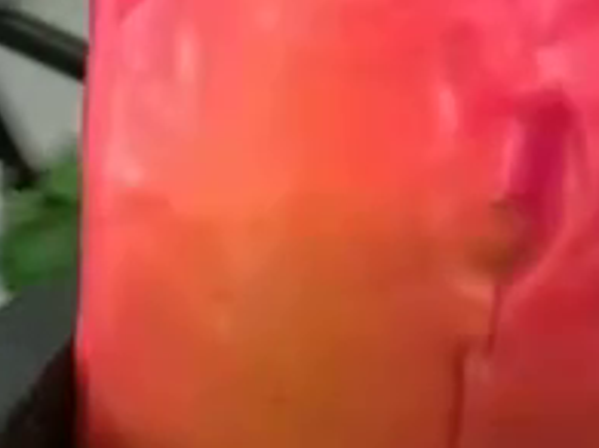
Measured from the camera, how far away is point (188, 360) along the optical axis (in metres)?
0.069

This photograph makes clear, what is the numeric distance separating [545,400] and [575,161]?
16 millimetres

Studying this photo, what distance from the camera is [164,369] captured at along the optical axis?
7.0 centimetres

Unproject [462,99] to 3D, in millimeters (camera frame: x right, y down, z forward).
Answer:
(10, -8, 65)

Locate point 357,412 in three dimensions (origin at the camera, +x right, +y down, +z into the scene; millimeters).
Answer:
(4, 12, 68)

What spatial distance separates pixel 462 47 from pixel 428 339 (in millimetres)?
19

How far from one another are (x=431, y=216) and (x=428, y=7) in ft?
0.044

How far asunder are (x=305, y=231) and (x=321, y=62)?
0.011 m

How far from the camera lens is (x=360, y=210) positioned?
0.065 m

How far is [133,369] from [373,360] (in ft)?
0.056

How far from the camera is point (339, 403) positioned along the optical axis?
0.068 m

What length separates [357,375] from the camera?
6.7 cm

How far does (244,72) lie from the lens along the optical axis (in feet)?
0.217

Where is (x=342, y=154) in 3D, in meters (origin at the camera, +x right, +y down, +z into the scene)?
(0.003, -0.005, 0.065)

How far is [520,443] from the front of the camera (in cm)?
7.0

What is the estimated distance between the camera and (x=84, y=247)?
7.7 centimetres

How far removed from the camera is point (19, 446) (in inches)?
2.70
